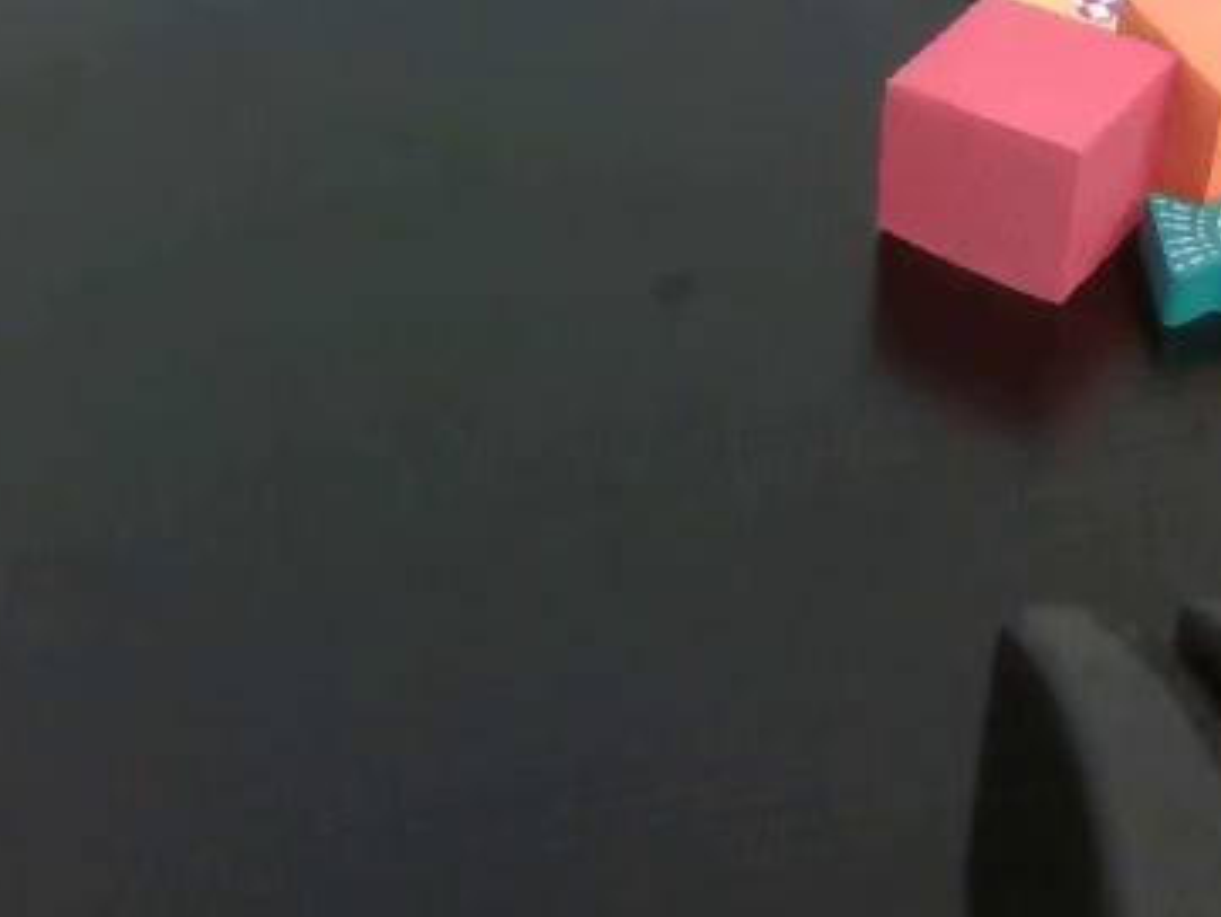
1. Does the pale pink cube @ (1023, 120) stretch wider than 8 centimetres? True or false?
false
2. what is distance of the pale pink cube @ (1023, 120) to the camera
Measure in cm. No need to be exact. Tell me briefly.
The distance from the camera to the pale pink cube @ (1023, 120) is 35 centimetres.
